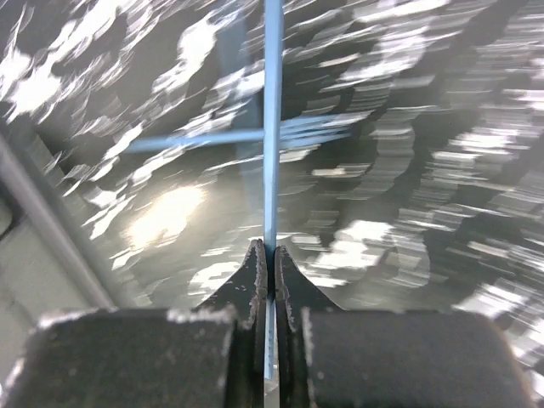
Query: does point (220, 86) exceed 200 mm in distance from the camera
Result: Yes.
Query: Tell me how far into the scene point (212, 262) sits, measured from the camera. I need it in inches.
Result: Approx. 11.0 in.
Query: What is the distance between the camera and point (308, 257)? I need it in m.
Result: Approx. 0.269 m.
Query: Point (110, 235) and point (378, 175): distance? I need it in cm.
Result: Approx. 23.3 cm.
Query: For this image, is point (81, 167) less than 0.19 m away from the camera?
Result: No.
